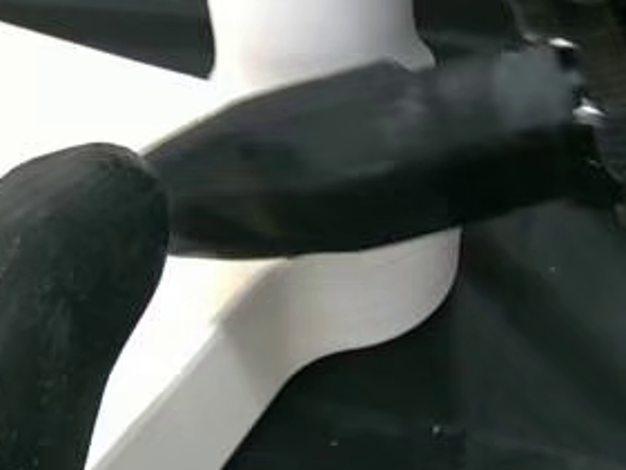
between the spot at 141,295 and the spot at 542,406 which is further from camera spot at 542,406
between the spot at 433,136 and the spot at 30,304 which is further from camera spot at 433,136
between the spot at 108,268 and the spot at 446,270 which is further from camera spot at 446,270
